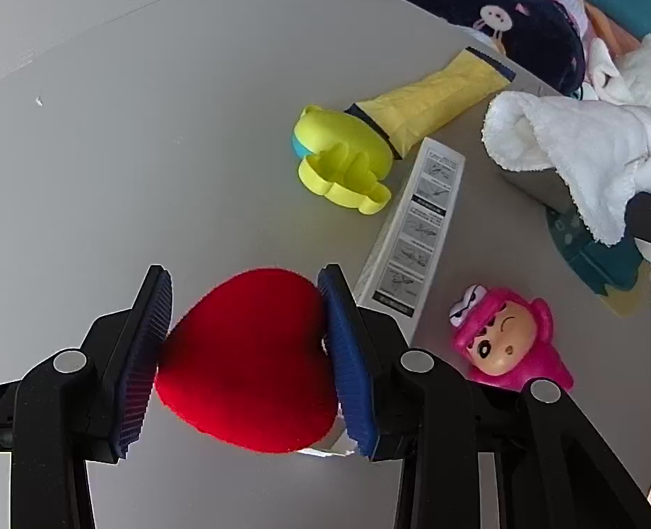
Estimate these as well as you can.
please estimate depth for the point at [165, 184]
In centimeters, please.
21.1 centimeters
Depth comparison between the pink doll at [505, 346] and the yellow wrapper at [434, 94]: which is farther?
the yellow wrapper
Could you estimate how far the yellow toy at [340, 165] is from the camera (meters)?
0.210 meters
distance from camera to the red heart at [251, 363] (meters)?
0.098 meters
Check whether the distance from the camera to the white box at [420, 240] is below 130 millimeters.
no
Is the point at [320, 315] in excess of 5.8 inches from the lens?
no
